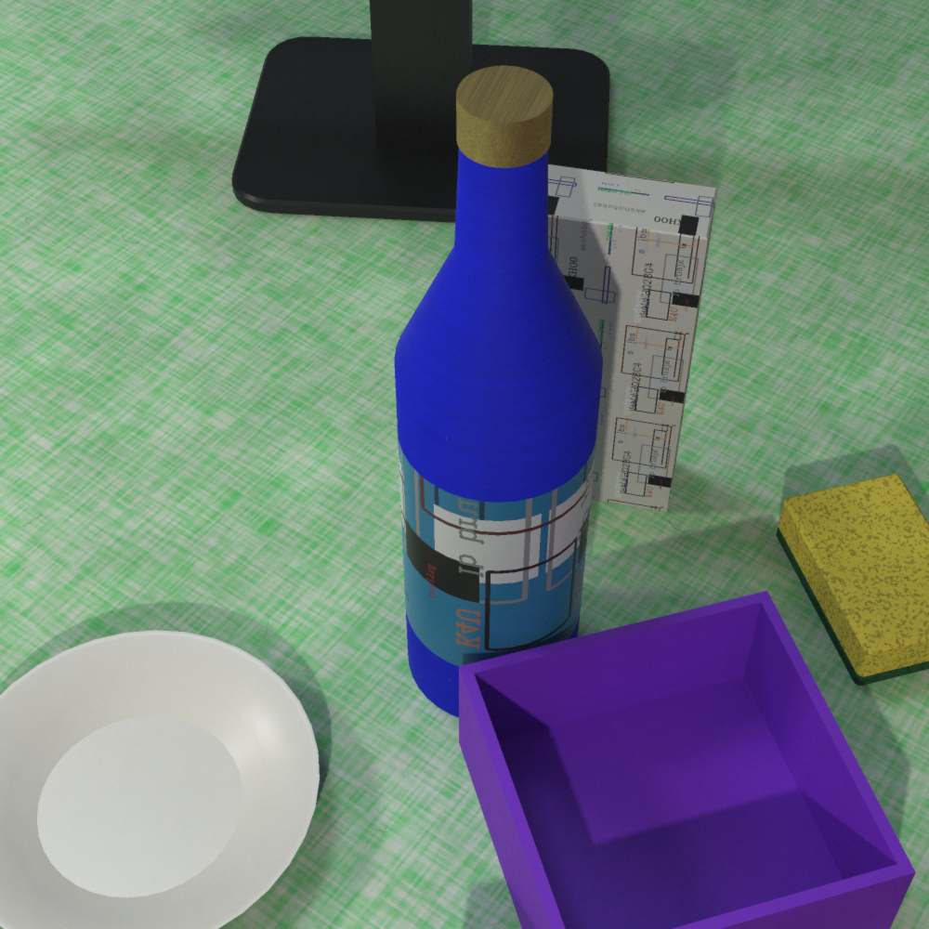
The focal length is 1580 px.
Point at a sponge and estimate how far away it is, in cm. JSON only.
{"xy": [864, 572], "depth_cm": 70.8}
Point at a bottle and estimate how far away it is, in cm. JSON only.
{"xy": [495, 407], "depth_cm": 54.4}
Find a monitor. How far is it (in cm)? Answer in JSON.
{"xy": [411, 131], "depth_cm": 93.0}
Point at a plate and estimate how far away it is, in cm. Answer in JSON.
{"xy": [150, 784], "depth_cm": 66.3}
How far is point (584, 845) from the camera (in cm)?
64.6
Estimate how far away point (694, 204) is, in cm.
65.1
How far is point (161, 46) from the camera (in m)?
1.029
